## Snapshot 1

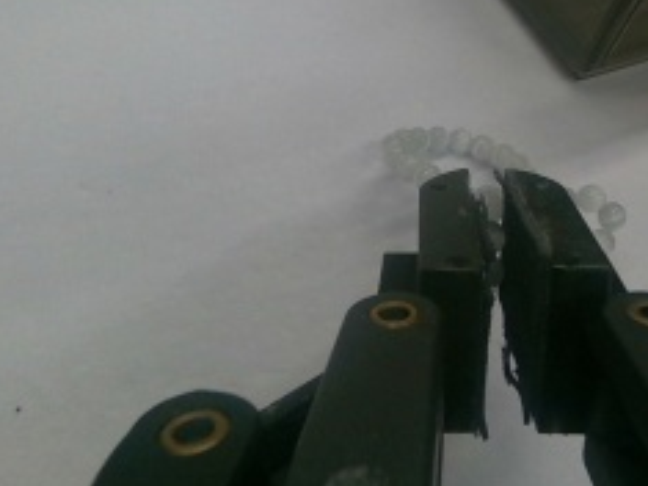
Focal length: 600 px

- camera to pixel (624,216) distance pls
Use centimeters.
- Around 14.0 centimetres
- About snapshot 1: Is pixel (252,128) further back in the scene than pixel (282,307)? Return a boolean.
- True
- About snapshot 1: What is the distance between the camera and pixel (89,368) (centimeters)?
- Around 11.9 centimetres
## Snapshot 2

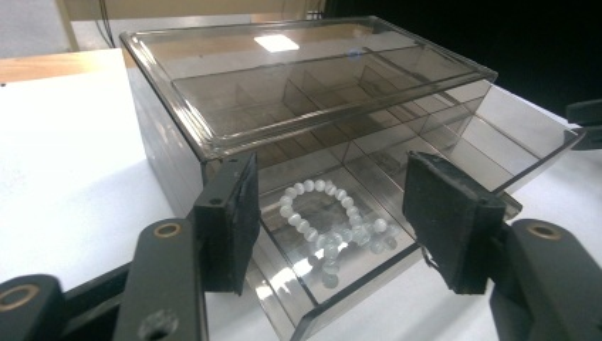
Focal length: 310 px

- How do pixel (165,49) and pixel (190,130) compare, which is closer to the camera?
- Pixel (190,130)
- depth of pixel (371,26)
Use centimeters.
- Around 28.4 centimetres
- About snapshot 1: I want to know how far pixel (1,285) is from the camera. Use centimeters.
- Around 12.7 centimetres
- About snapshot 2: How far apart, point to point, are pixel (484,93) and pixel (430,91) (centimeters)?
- Around 8.3 centimetres
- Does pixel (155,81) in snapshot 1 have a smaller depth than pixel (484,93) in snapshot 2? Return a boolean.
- True
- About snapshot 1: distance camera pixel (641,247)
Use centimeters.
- Around 13.6 centimetres
